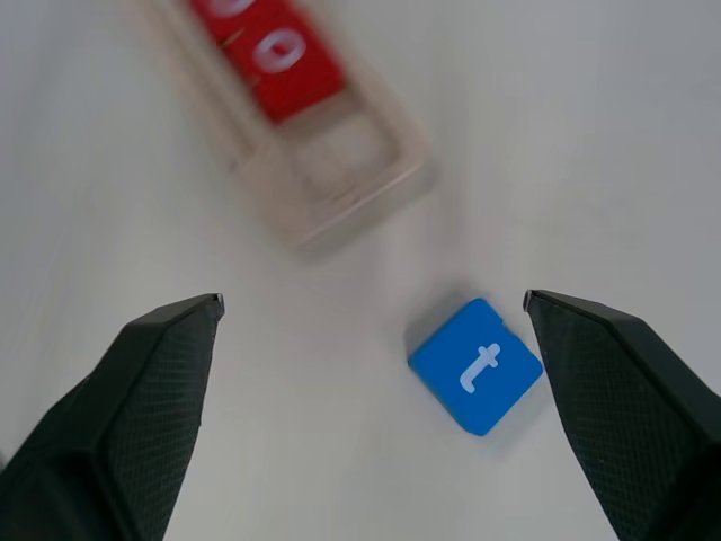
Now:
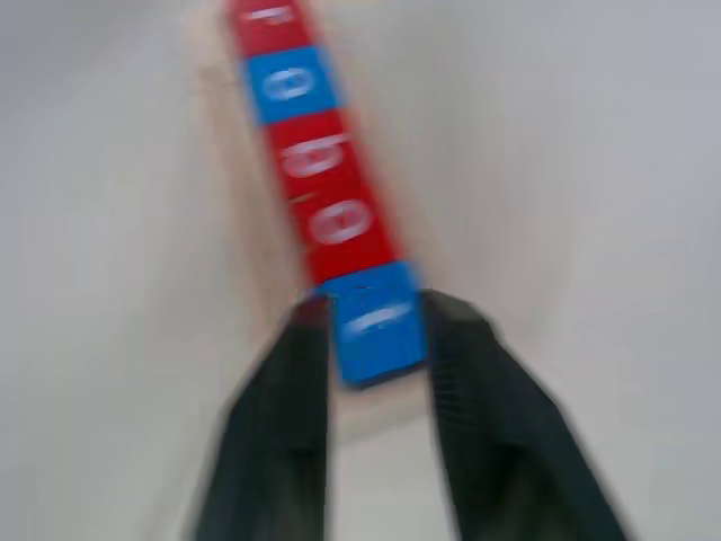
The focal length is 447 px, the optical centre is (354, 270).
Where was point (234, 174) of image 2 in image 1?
[164, 27]
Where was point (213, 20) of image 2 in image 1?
out of view
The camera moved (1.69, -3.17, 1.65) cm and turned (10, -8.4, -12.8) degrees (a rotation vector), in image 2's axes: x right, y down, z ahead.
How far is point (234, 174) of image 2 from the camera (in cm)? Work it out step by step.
In image 1: (164, 27)
Lens distortion: small
With the camera's turn undone = (164, 27) rotated by (-10, 8.4, 12.8) degrees = (291, 103)
Parallax in y = 103 - 174 = -71 px
Pixels from centre = 103 - 270 = -167 px
Depth = (focal length × move down - pixels from centre × move ahead) / parallax = (447 × (-3.17) - (-167) × 1.65) / (-71) = (-1416.99 - (-275.55)) / (-71) = -1141.44 / (-71) = 16.1 cm
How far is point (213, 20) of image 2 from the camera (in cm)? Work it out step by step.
In image 1: out of view, so can't triangulate
Depth ≈ 18.2 cm
